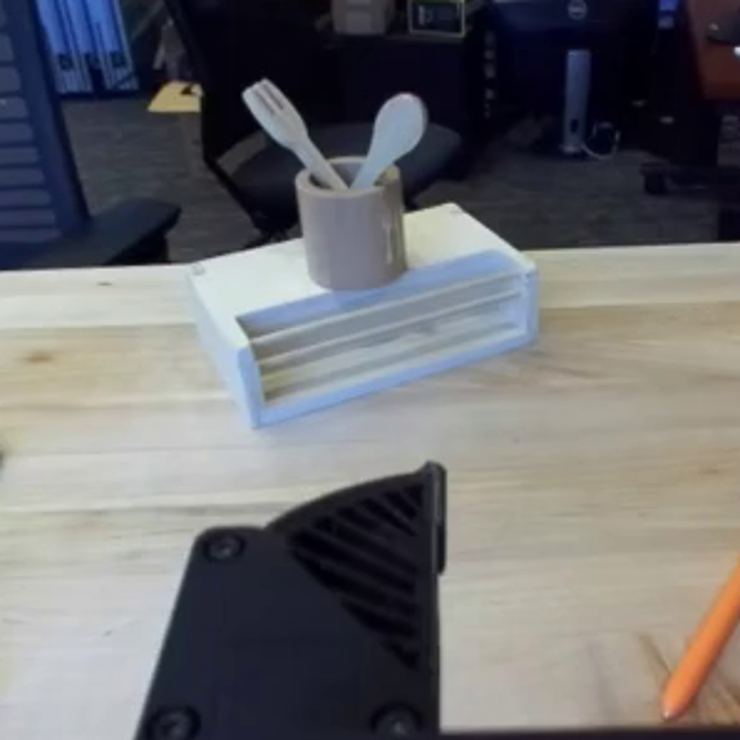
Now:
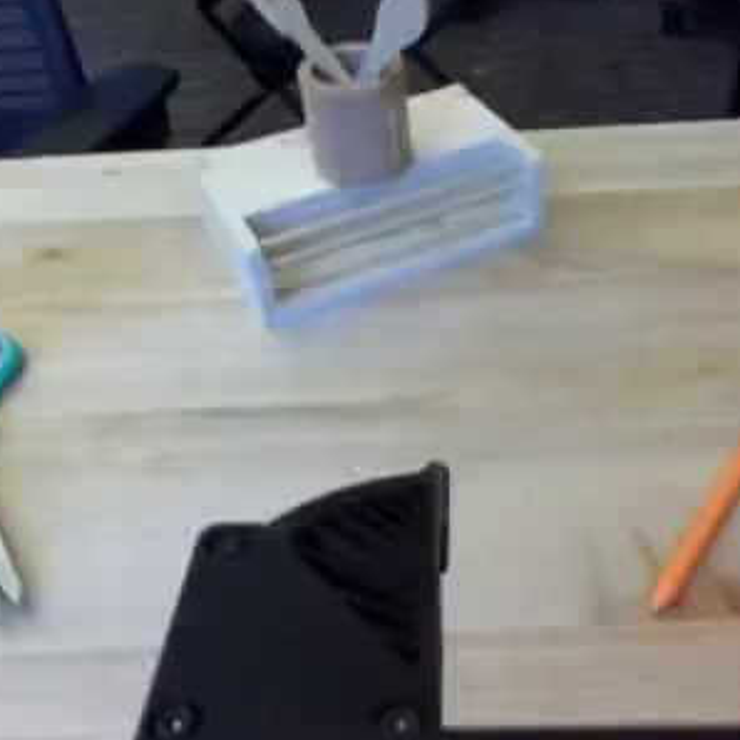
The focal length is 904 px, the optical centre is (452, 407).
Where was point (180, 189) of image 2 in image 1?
[173, 300]
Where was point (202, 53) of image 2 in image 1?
[206, 205]
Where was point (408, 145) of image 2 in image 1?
[402, 253]
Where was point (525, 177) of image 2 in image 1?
[519, 287]
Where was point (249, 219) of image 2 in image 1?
[241, 319]
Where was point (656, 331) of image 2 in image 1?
[655, 434]
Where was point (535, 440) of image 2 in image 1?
[531, 540]
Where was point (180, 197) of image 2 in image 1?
[173, 307]
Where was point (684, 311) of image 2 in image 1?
[682, 416]
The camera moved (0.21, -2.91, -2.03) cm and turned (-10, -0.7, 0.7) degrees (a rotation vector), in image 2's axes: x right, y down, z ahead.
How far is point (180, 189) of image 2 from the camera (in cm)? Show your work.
Same point in image 1: (173, 300)
Lens distortion: small
Corrected for the turn = (173, 300) rotated by (10, 0.7, -0.7) degrees = (173, 139)
Parallax in y = 139 - 189 = -50 px
Pixels from centre = 139 - 407 = -268 px
Depth = (focal length · move down - pixels from centre · move ahead) / parallax = (904 · (-2.91) - (-268) · (-2.03)) / (-50) = (-2630.64 - 544.04) / (-50) = -3174.68 / (-50) = 63.5 cm
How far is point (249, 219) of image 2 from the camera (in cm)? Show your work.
Same point in image 1: (241, 319)
Lens distortion: small
Corrected for the turn = (241, 319) rotated by (10, 0.7, -0.7) degrees = (244, 158)
Parallax in y = 158 - 219 = -61 px
Pixels from centre = 158 - 407 = -249 px
Depth = (focal length · move down - pixels from centre · move ahead) / parallax = (904 · (-2.91) - (-249) · (-2.03)) / (-61) = (-2630.64 - 505.47) / (-61) = -3136.11 / (-61) = 51.4 cm
